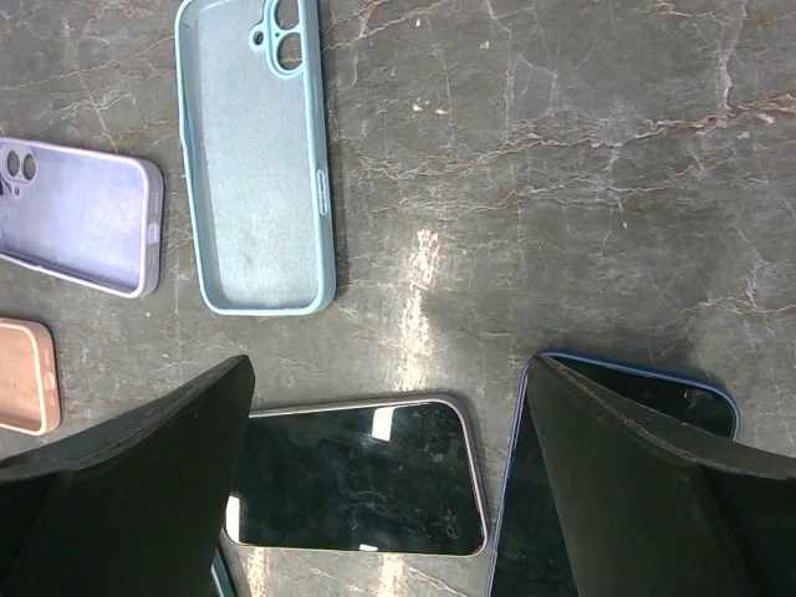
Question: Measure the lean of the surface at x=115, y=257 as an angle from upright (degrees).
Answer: 89 degrees

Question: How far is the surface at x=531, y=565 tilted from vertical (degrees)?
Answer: 87 degrees

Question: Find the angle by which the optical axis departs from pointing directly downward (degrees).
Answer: 25 degrees

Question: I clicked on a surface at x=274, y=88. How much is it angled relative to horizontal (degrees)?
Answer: 0 degrees

